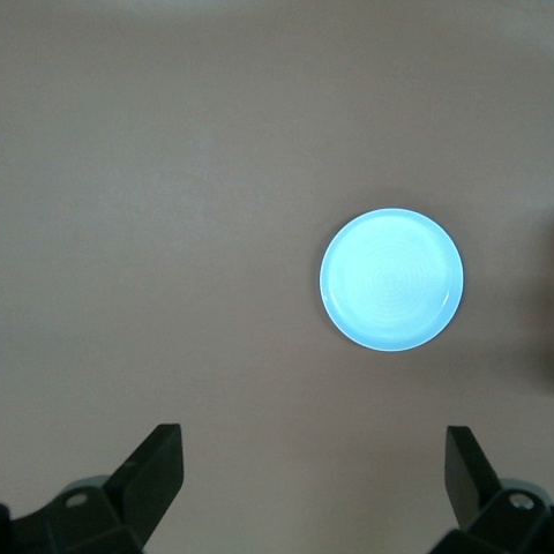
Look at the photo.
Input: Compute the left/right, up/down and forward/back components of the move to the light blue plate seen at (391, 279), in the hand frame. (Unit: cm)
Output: 7.6 right, 2.7 up, 43.4 forward
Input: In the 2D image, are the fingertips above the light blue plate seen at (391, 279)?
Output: no
